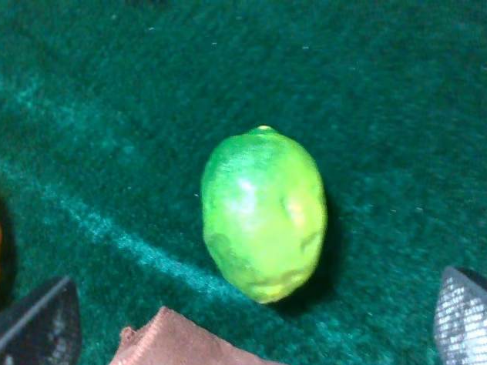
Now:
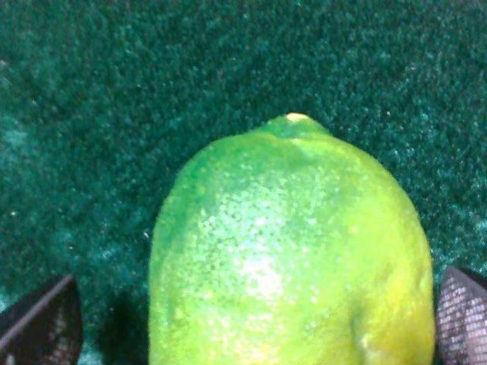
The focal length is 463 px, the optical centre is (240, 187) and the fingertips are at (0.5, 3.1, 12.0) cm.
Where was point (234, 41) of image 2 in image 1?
[235, 94]
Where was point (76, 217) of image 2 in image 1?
[160, 188]
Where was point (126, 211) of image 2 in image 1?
[185, 183]
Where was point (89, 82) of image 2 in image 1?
[164, 119]
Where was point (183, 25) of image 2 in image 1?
[209, 88]
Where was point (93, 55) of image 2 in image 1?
[165, 106]
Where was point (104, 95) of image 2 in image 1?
[171, 126]
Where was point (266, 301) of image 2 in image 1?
[247, 191]
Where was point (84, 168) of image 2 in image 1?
[163, 162]
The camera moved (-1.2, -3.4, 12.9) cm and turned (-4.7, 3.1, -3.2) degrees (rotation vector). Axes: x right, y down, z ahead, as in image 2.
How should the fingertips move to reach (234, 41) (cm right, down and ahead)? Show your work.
Match in image 1: (235, 94)
Lens distortion: small
Corrected for the turn = (235, 94) rotated by (4.7, -3.1, 3.2) degrees = (216, 53)
Parallax in x = 216 - 234 = -18 px
Pixels from centre = 216 - 240 = -24 px
Depth = (focal length · move right - pixels from centre · move ahead) / parallax = (463 · (-1.2) - (-24) · 12.9) / (-18) = (-555.6 - (-309.6)) / (-18) = -246 / (-18) = 13.7 cm
Right of the camera = (x - centre x) · depth / focal length = (234 - 240) · 13.7 / 463 = -0.2 cm
Down from the camera = (y - centre y) · depth / focal length = (41 - 187) · 13.7 / 463 = -4.3 cm
From the fingertips = (right, down, depth) - fingertips = (-0.2, -4.3, 13.7) - (0.5, 3.1, 12.0) = (-0.7, -7.4, 1.7) cm
Between the fingers? no
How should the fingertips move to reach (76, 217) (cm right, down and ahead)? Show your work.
Match in image 1: (160, 188)
Lens distortion: small
Corrected for the turn = (160, 188) rotated by (4.7, -3.1, 3.2) degrees = (135, 145)
Parallax in y = 145 - 217 = -72 px
Pixels from centre = 145 - 187 = -42 px
Depth = (focal length · move down - pixels from centre · move ahead) / parallax = (463 · (-3.4) - (-42) · 12.9) / (-72) = (-1574.2 - (-541.8)) / (-72) = -1032.4 / (-72) = 14.3 cm
Right of the camera = (x - centre x) · depth / focal length = (76 - 240) · 14.3 / 463 = -5.1 cm
Down from the camera = (y - centre y) · depth / focal length = (217 - 187) · 14.3 / 463 = 0.9 cm
From the fingertips = (right, down, depth) - fingertips = (-5.1, 0.9, 14.3) - (0.5, 3.1, 12.0) = (-5.6, -2.2, 2.3) cm
Between the fingers? no
